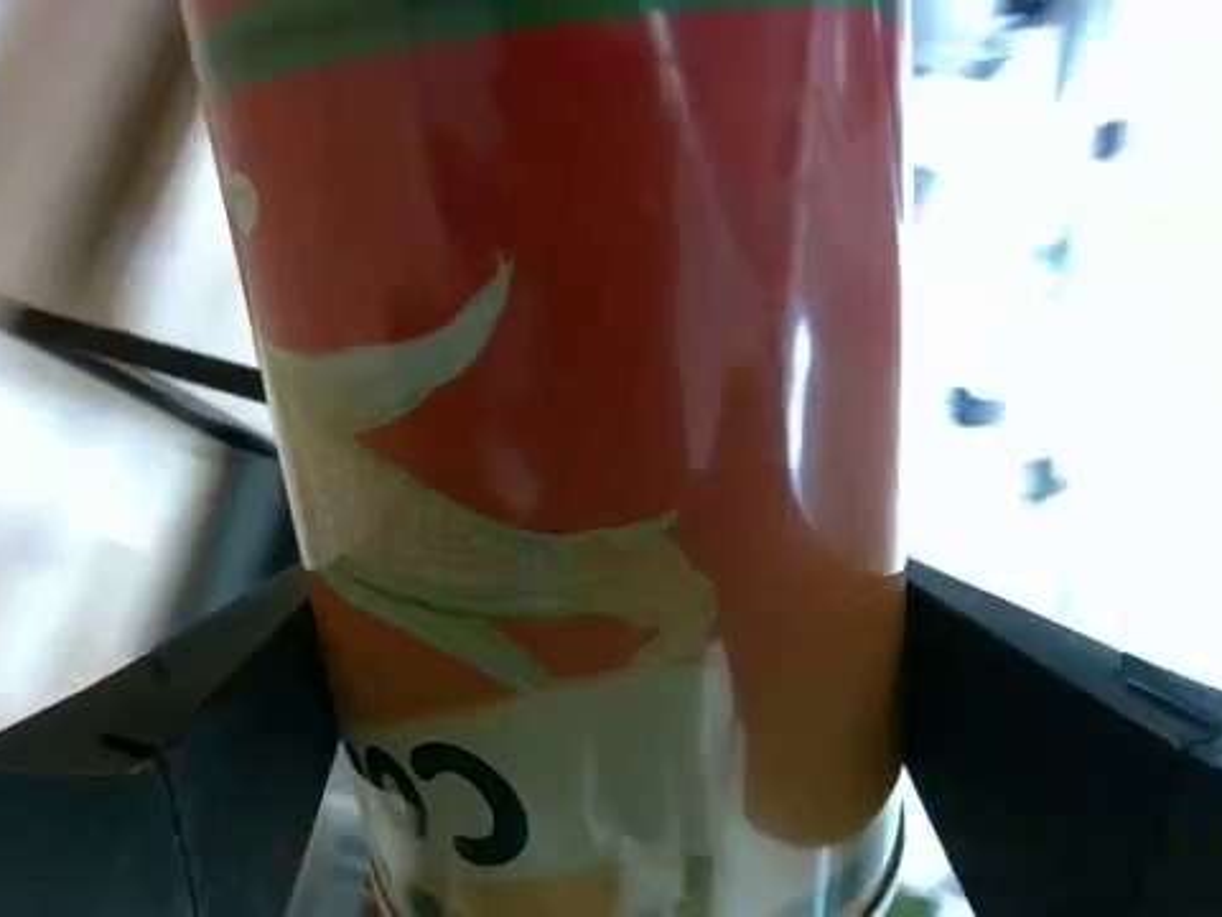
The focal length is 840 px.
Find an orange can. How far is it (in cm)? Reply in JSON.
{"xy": [566, 189], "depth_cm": 5.8}
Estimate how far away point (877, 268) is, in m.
0.065
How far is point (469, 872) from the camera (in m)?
0.077
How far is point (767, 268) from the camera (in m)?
0.061
